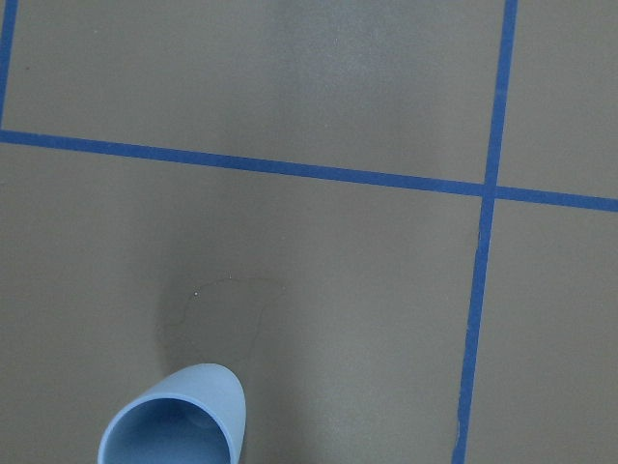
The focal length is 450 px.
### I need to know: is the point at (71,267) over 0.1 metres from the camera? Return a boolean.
True

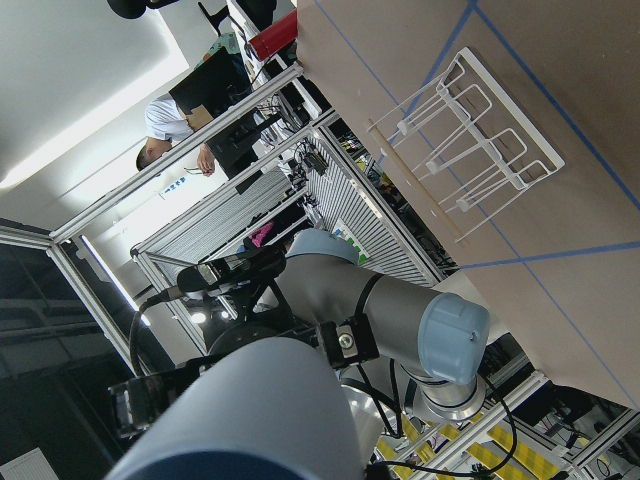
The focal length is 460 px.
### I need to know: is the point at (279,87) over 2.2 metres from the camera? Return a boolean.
False

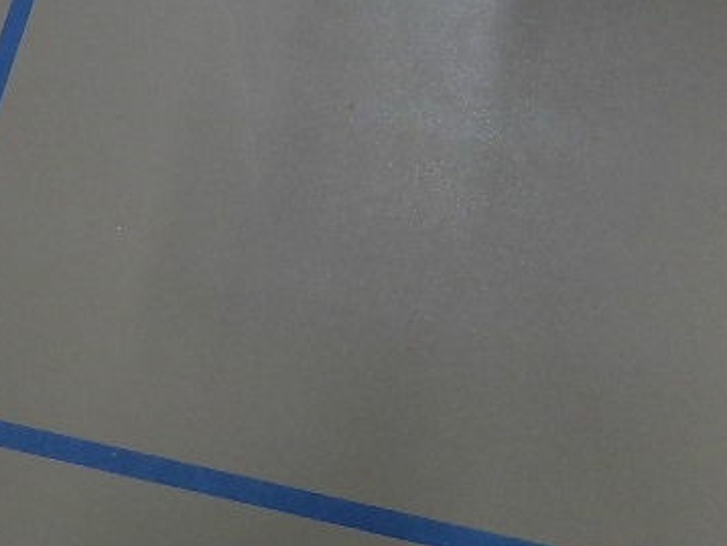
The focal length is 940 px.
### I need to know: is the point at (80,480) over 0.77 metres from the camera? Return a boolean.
False

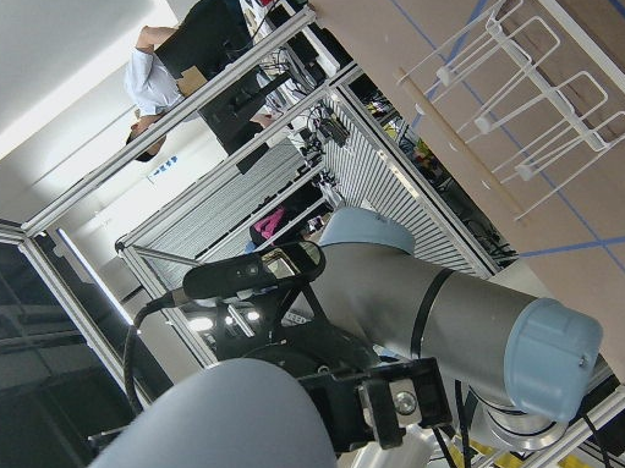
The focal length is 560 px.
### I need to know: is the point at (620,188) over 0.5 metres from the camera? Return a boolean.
True

